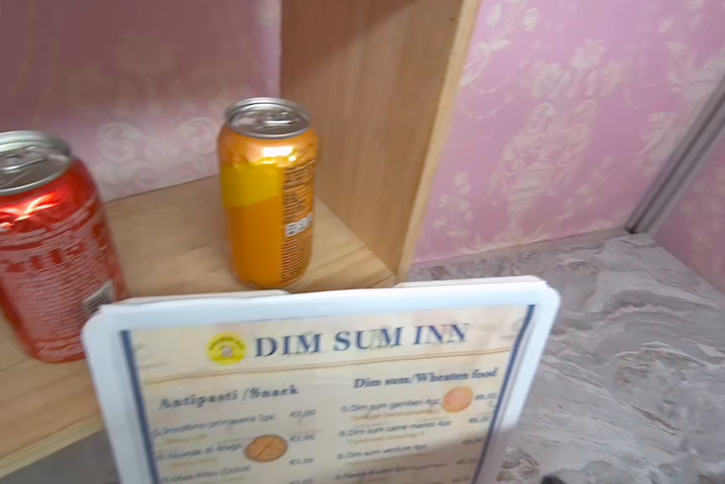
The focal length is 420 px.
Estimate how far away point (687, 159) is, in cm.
75.3
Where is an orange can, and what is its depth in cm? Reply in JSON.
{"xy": [269, 188], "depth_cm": 25.1}
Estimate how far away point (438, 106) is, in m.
0.253
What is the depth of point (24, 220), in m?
0.189
